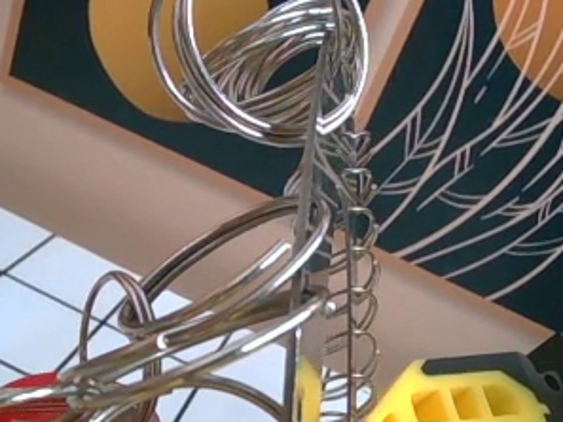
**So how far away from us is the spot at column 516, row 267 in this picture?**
70.4 cm

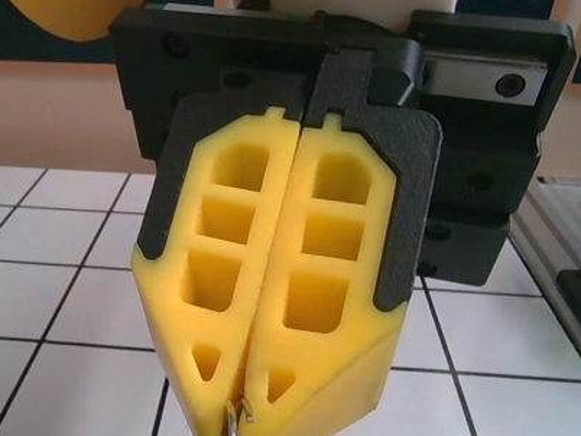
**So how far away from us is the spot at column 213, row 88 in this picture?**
13.8 cm

